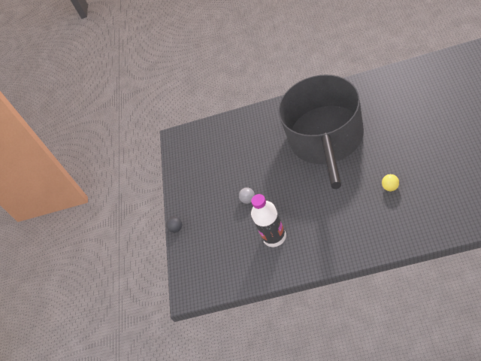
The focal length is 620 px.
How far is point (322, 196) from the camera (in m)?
1.487
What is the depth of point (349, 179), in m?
1.494
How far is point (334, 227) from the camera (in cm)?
142.8
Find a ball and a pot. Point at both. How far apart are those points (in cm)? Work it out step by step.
Ball: pixel (246, 195), depth ~ 150.5 cm
Pot: pixel (320, 116), depth ~ 163.1 cm
Gap across the image ~ 28.6 cm
Depth gap = 163.1 - 150.5 = 12.6 cm
Total distance = sqrt(gap across the image**2 + depth gap**2) = sqrt(28.6**2 + 12.6**2) = 31.3 cm
